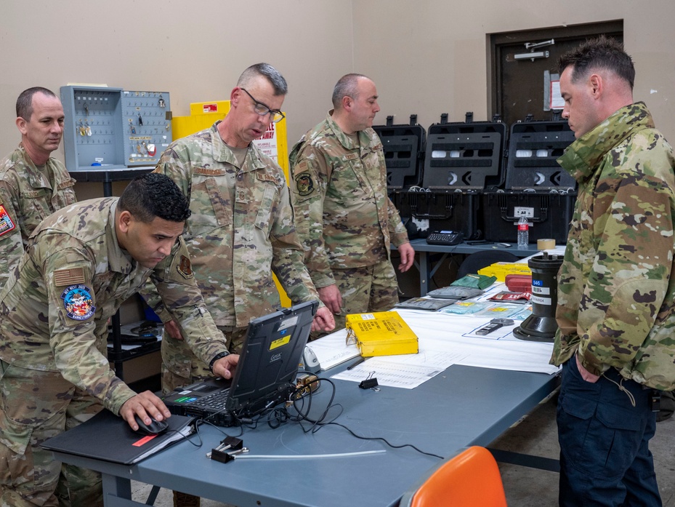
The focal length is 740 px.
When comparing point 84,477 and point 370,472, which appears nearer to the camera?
point 370,472

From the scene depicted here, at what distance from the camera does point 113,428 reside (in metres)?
1.90

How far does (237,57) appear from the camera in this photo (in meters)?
5.37

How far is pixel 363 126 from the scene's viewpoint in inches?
147

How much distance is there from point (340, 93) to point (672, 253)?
2.18 m

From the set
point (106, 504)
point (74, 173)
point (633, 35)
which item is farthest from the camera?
point (633, 35)

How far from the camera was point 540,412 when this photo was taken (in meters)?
4.12

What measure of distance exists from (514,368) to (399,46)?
4.55m

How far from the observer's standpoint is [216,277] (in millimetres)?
2734

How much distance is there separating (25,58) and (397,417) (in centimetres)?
312

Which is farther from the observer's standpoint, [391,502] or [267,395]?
[267,395]

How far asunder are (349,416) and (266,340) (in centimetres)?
32

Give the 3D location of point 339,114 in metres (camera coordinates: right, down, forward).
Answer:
(0.01, -0.70, 3.74)

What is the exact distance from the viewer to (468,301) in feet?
10.9

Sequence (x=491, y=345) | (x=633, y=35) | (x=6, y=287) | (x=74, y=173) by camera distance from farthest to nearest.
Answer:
(x=633, y=35)
(x=74, y=173)
(x=491, y=345)
(x=6, y=287)

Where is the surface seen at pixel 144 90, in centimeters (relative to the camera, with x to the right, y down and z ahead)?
(-122, -103, 467)

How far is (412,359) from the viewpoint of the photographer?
248cm

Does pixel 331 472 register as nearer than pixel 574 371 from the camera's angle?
Yes

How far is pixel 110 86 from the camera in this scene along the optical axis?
4.41 metres

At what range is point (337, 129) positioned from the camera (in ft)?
12.1

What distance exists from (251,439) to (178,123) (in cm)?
333

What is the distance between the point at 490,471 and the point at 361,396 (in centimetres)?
68

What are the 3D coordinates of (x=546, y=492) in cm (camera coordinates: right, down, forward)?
(91, 104, 321)
